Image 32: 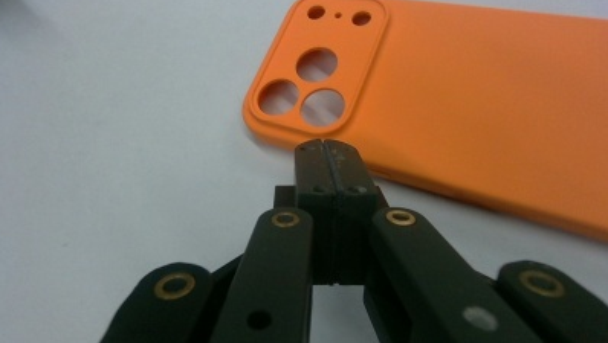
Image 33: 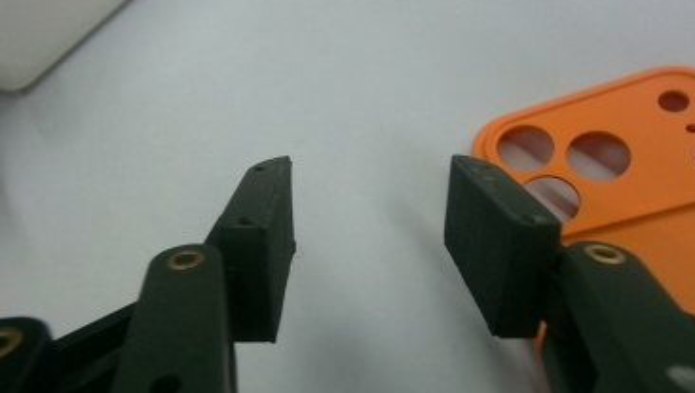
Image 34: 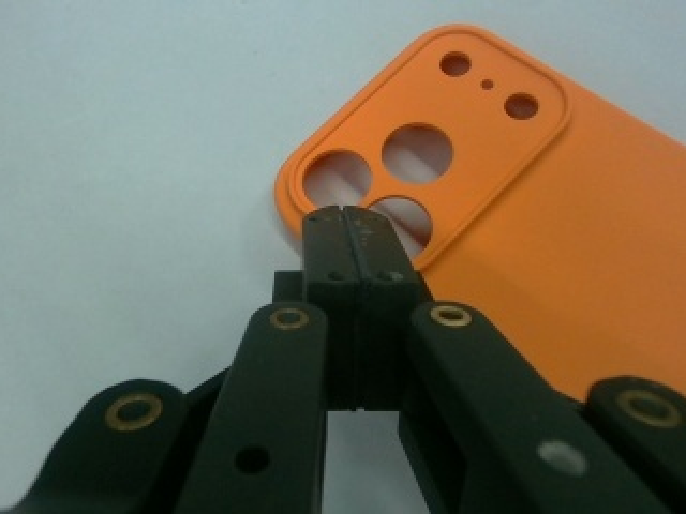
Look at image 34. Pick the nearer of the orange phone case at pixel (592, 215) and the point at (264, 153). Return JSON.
{"value": "orange phone case at pixel (592, 215)"}

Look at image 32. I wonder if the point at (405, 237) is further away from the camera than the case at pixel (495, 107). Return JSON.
{"value": false}

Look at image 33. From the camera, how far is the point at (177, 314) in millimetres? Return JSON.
{"value_mm": 62}

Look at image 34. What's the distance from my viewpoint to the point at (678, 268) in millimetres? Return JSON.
{"value_mm": 97}

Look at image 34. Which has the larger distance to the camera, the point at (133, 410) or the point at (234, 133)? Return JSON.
{"value": "point at (234, 133)"}

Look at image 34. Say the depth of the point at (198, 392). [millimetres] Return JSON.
{"value_mm": 70}

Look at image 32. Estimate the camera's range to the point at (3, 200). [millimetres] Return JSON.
{"value_mm": 159}

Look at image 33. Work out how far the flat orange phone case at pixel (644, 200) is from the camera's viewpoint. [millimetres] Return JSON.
{"value_mm": 116}

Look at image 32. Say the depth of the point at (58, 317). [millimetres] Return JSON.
{"value_mm": 128}

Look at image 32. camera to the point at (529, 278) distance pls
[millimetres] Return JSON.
{"value_mm": 62}

